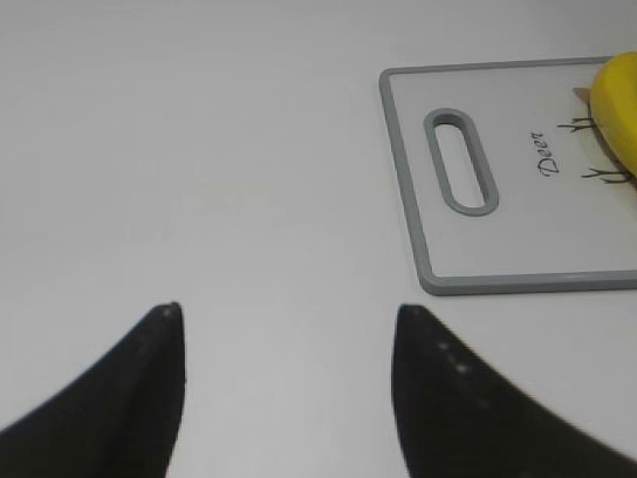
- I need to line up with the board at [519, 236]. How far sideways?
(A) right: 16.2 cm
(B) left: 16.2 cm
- A
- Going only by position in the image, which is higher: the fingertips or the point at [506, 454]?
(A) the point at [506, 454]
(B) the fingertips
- B
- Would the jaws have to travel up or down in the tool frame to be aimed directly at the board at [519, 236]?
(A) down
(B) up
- A
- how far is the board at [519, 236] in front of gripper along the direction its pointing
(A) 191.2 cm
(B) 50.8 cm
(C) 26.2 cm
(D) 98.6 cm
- C
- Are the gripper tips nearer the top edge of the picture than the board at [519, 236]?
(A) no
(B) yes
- A
